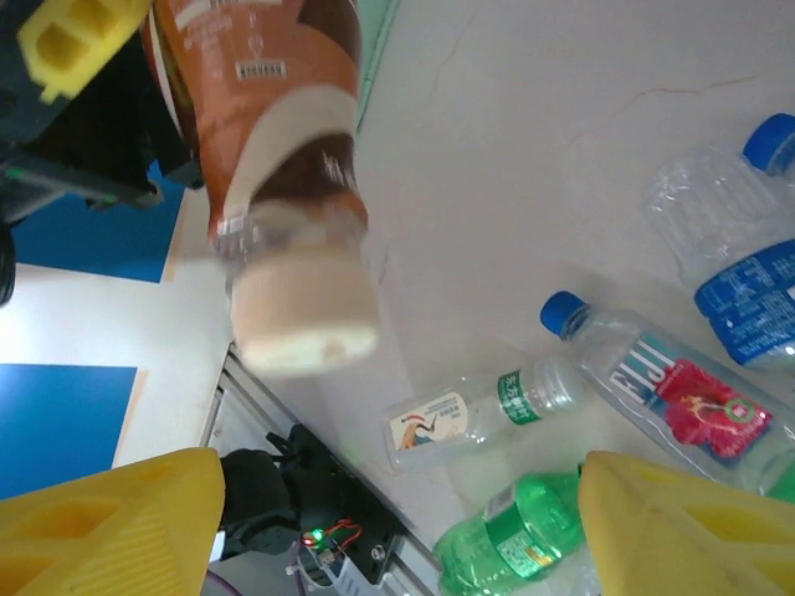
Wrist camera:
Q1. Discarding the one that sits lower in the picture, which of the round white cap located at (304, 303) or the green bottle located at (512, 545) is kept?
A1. The round white cap

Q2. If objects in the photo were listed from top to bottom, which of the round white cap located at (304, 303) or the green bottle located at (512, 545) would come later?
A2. The green bottle

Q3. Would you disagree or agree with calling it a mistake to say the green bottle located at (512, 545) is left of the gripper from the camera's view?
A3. Agree

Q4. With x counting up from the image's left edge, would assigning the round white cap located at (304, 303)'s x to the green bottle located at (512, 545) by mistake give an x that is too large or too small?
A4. Too small

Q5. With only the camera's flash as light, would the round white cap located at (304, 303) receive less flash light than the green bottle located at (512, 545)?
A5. No

